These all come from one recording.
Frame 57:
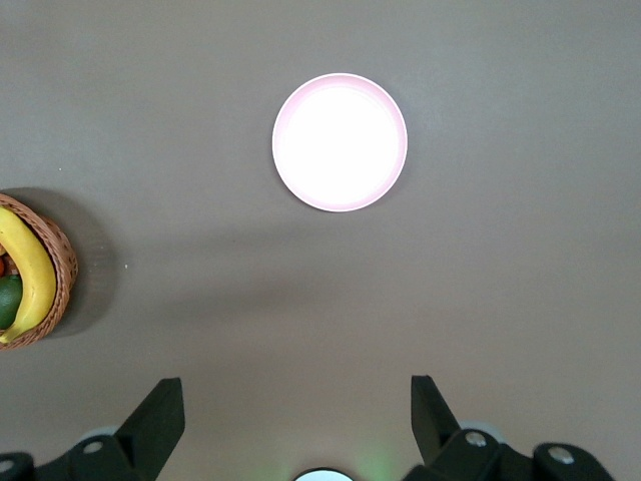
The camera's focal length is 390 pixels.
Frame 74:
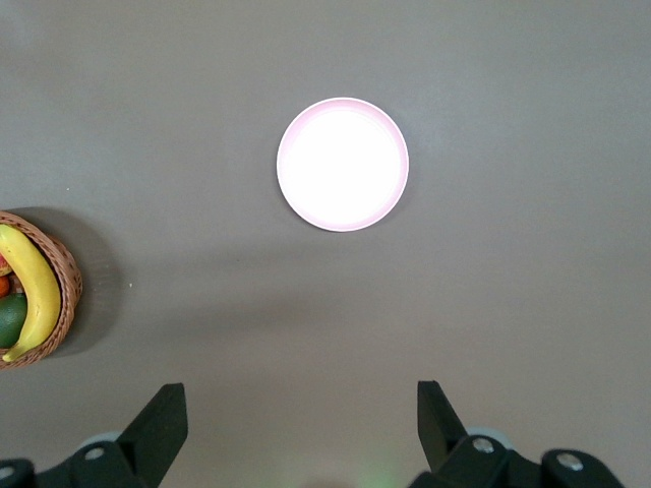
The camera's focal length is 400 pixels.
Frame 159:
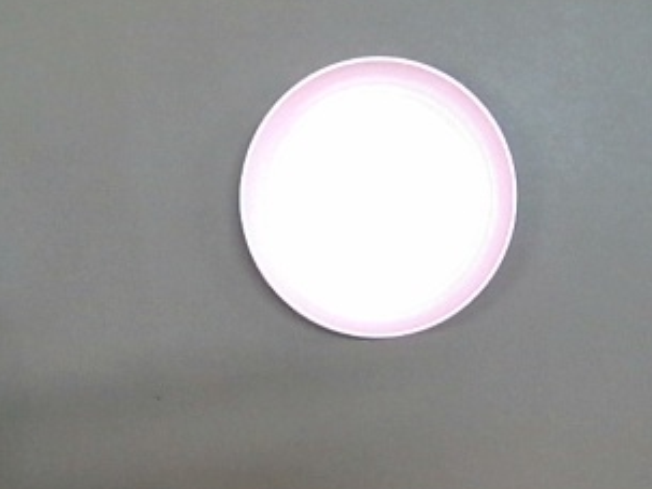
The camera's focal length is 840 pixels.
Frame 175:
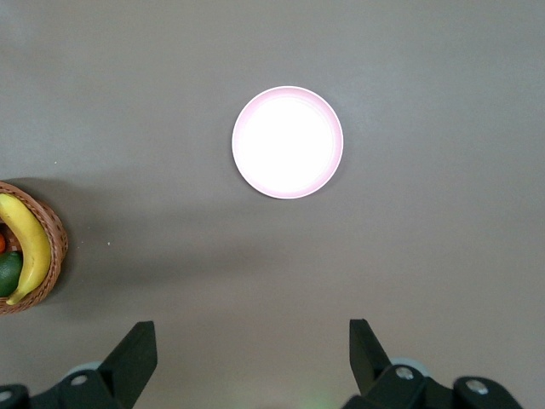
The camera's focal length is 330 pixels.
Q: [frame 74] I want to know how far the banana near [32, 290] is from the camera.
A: around 57.0 centimeters
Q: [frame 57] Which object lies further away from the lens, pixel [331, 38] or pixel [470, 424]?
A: pixel [470, 424]
